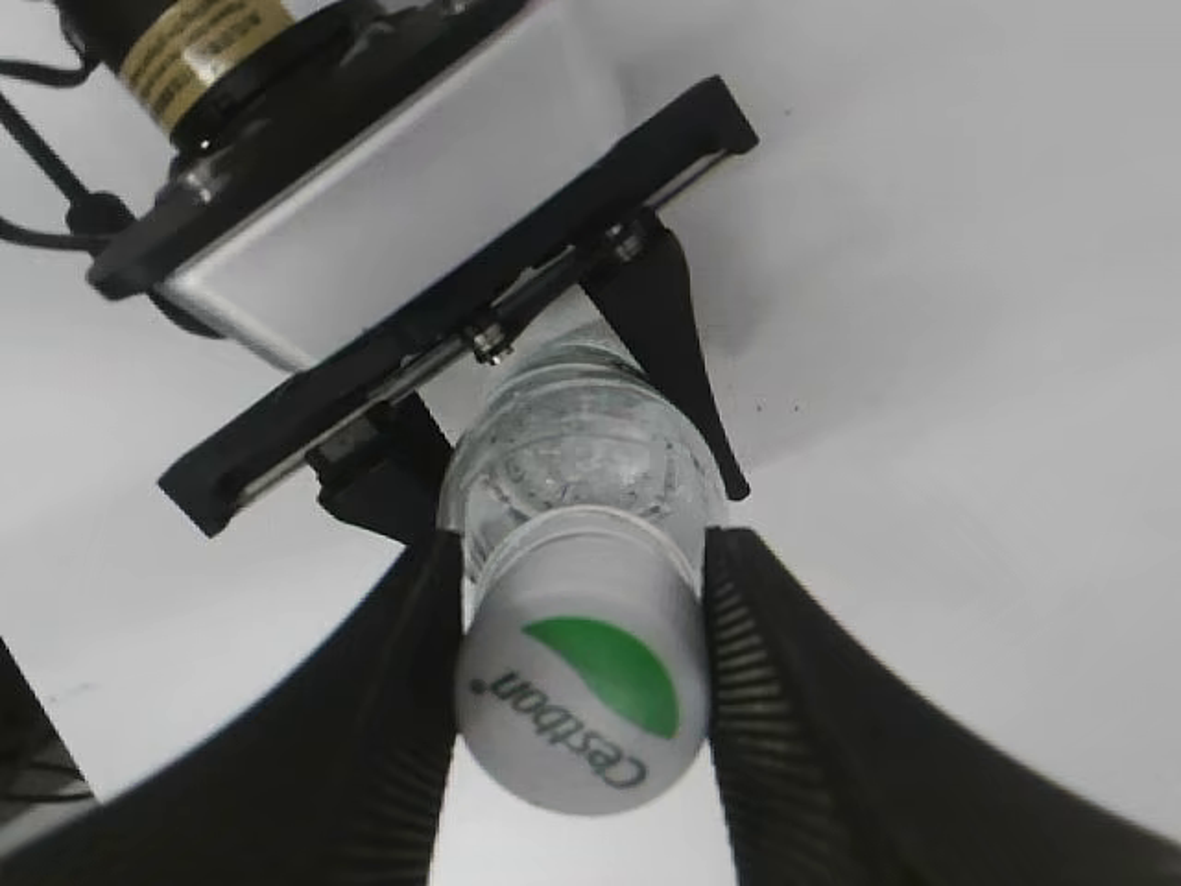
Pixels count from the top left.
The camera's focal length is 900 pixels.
1. Does the white cap measure less than 48 mm from side to side? Answer yes or no.
Yes
